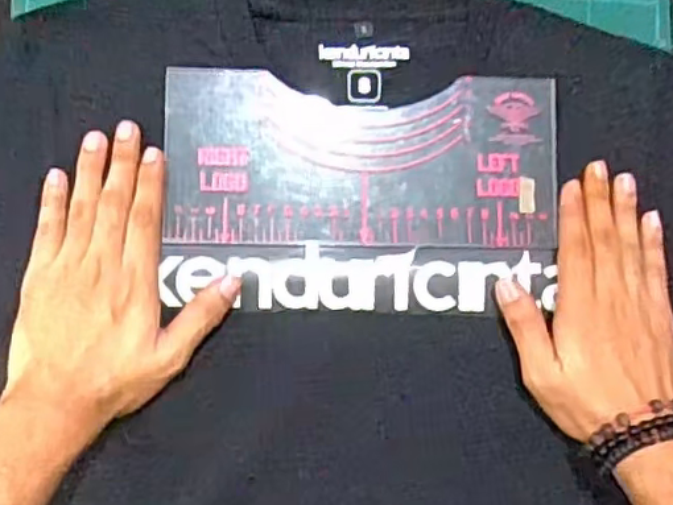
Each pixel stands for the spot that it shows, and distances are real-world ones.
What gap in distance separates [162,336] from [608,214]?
29.8cm

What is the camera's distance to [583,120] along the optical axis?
0.513 m

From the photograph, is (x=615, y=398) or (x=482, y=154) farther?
(x=482, y=154)

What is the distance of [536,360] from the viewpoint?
47.3cm

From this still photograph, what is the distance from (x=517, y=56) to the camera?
1.684 feet

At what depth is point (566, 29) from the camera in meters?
0.517

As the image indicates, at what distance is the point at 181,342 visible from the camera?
0.458 meters

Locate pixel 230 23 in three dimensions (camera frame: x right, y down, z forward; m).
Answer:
(-0.070, -0.152, 0.500)

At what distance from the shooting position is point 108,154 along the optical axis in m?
0.481

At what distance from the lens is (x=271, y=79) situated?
0.499 meters

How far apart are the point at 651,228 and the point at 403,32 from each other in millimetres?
213

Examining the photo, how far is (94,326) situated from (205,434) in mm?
101

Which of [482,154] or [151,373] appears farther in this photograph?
[482,154]

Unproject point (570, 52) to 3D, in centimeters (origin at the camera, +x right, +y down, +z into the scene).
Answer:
(16.1, -13.8, 51.7)

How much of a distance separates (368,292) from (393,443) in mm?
99

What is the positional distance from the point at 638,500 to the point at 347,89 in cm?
31.1

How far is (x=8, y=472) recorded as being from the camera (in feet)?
1.290

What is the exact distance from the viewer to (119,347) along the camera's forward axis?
443mm

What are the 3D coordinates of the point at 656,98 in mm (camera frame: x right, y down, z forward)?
(219, -106, 516)

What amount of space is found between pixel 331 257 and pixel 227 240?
0.068 metres
